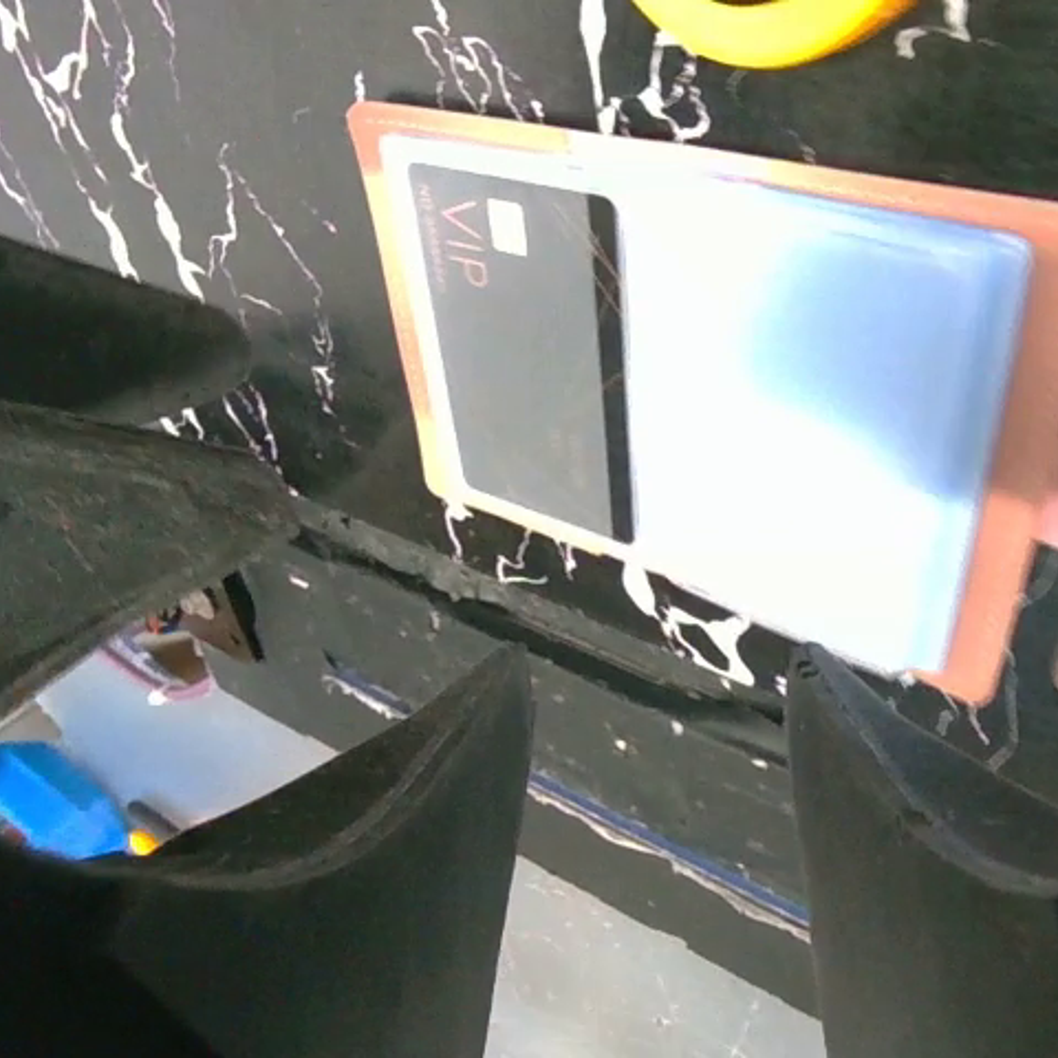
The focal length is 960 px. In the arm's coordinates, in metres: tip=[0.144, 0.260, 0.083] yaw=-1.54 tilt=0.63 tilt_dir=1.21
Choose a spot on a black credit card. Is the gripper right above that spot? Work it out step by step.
Black credit card: at (519, 241)
Spot straight below the gripper: (825, 479)
Offset right in the image ≈ -0.073 m
Offset up in the image ≈ 0.034 m
Image right, in the arm's axes = (cos(yaw), sin(yaw)) = (cos(-1.54), sin(-1.54)) = (0.031, -1.000)
Image up, in the arm's axes = (-sin(yaw), cos(yaw)) = (1.000, 0.031)
Move = offset right × image right + offset up × image up = -0.073 × (0.031, -1.000) + 0.034 × (1.000, 0.031) = (0.032, 0.074) m
Goal = tip + move = (0.144, 0.260) + (0.032, 0.074) = (0.176, 0.334) m
Length of the move = √(0.032² + 0.074²) = 0.081 m
Lined up (within 0.02 m)? 0.081 ≥ 0.02, so no
